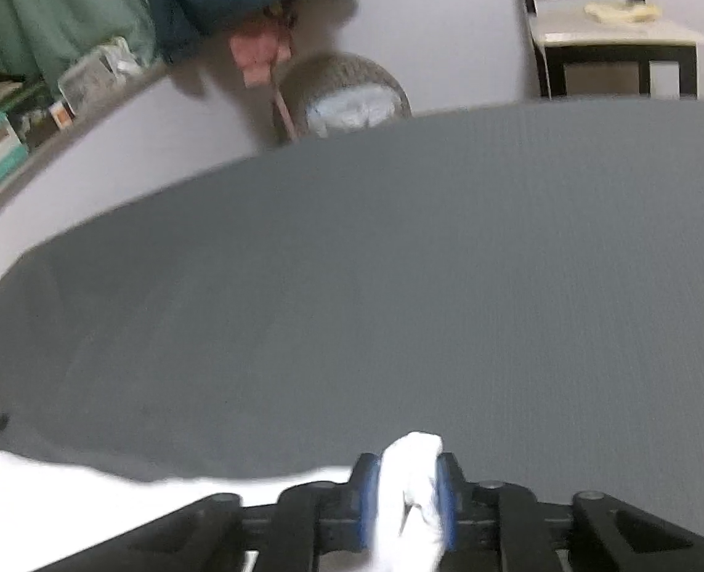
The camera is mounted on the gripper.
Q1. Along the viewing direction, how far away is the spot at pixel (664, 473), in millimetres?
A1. 94

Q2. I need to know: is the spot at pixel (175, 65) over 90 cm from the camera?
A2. Yes

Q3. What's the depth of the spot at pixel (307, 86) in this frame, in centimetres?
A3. 141.4

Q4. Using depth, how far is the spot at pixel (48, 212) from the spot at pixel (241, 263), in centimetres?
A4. 79.5

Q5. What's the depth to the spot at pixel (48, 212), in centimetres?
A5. 79.4

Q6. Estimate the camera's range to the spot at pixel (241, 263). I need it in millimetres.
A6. 258

